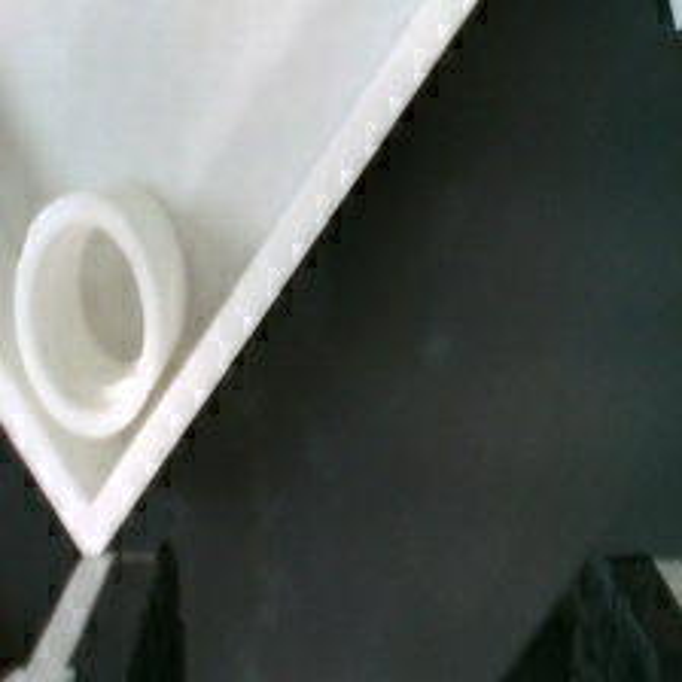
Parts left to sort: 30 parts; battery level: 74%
Query: Are the camera and pixel (62, 92) less than 8.9 cm apart? Answer yes or no.
Result: No
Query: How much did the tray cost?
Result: I can't tell the tray's price from a photo.
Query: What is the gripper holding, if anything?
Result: Nothing that can be seen
Query: What's the z-distance of pixel (640, 470) from the camera?
Result: 16.2 cm
Query: Which is closer: pixel (59, 68), pixel (239, 610)?
Result: Pixel (59, 68)
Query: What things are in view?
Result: A white ring-shaped object, a white tray with raised edges, a dark surface, and dark parts of what looks like the gripper at the bottom edge.
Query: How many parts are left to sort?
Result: There are 30 parts left to sort.
Query: Range to the spot at (98, 305)?
Result: 13.7 cm
